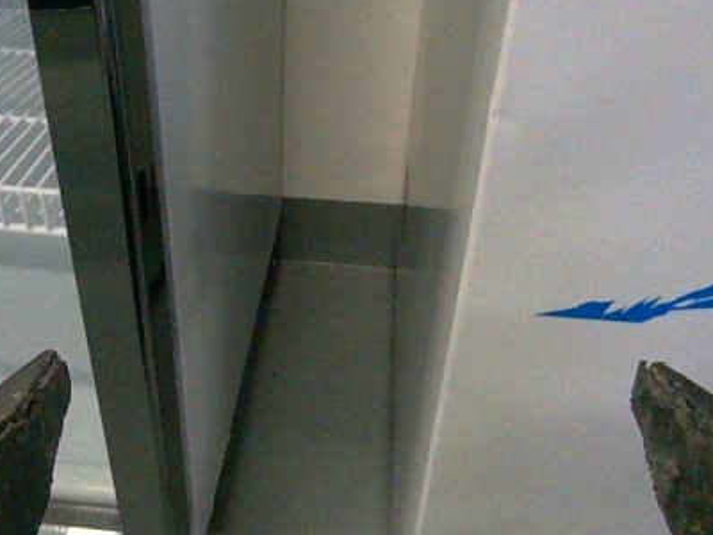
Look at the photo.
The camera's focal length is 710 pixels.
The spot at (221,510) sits 0.629 m from the camera.
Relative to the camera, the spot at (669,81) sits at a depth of 0.250 m.
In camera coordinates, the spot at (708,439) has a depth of 0.088 m.
